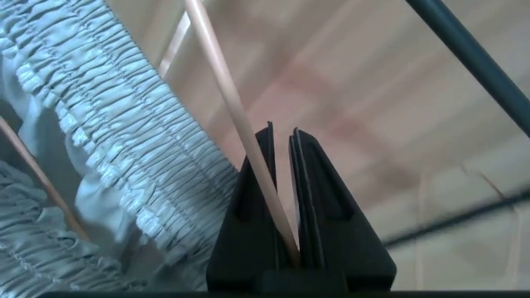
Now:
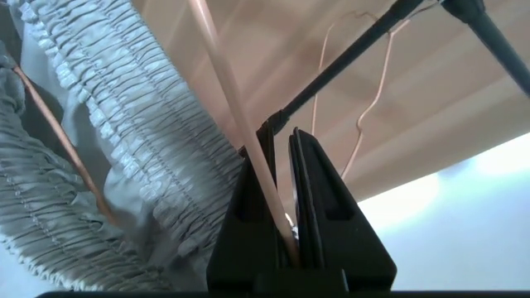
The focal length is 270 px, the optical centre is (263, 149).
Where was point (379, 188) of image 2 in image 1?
out of view
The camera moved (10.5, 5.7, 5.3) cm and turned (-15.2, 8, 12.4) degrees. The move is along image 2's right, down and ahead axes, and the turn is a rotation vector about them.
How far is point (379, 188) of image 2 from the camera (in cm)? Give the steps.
Same point in image 1: out of view, so can't triangulate
Depth ≈ 99.2 cm
